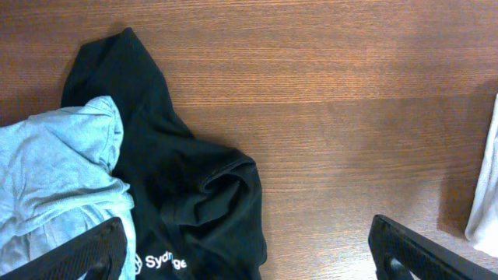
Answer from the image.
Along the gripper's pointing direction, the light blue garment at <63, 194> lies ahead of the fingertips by 11.8 cm.
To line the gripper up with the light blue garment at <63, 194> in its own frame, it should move 17.5 cm left and 7.8 cm down.
